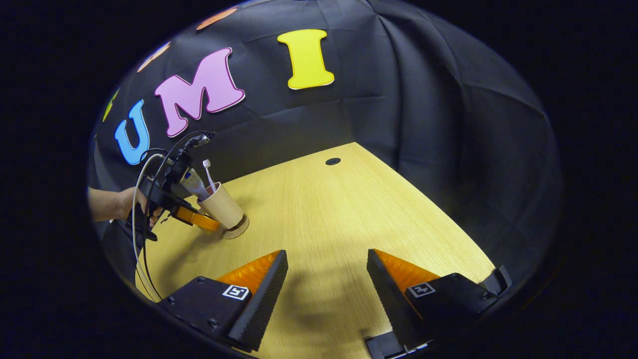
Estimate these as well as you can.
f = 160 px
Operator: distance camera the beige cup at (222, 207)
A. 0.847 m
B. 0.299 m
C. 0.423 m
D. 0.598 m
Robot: B.
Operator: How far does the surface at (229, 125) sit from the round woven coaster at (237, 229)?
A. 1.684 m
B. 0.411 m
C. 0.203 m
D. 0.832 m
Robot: B.
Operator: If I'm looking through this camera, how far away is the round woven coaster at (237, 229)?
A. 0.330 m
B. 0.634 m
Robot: A.
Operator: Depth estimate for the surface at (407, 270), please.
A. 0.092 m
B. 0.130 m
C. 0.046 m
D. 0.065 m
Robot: A.
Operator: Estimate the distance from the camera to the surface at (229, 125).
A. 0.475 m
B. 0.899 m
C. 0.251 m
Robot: A.
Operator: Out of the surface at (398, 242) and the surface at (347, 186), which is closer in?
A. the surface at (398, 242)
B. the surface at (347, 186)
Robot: A.
